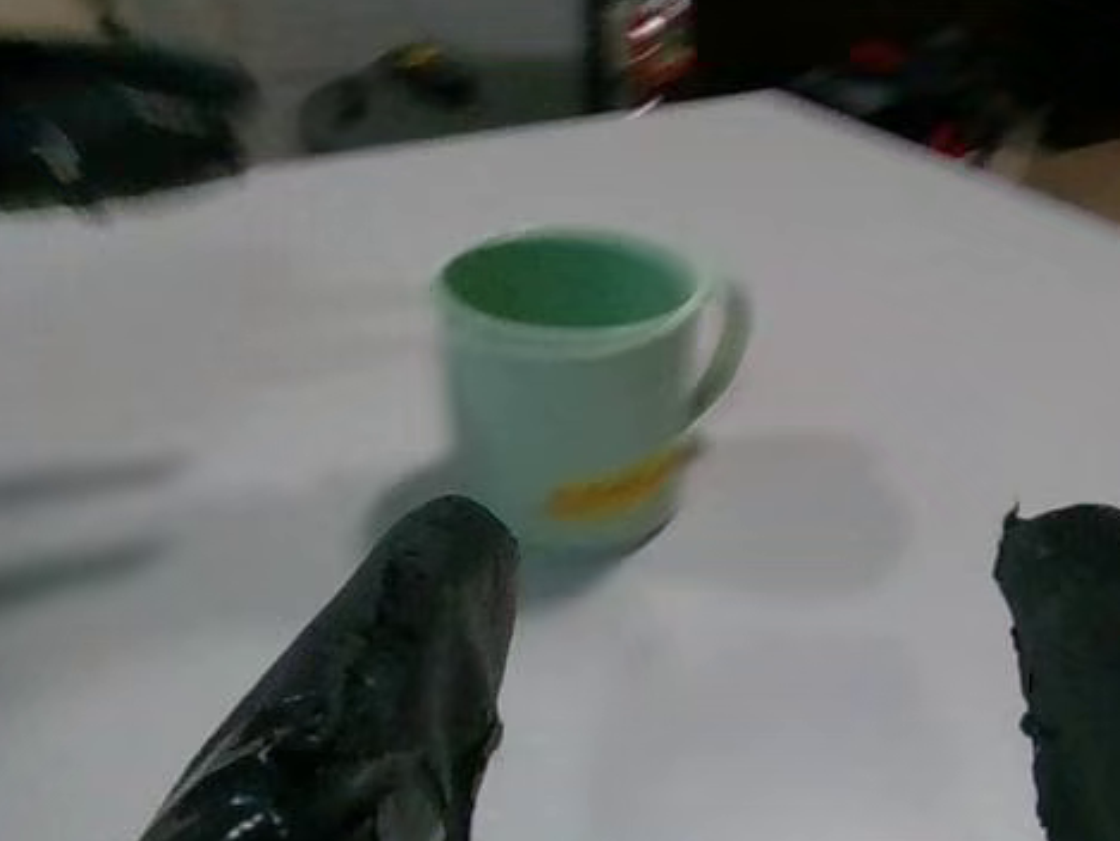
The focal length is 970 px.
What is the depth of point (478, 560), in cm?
9.2
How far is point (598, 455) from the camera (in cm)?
28.4
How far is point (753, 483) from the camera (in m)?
0.344
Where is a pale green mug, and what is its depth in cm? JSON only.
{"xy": [579, 397], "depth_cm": 26.9}
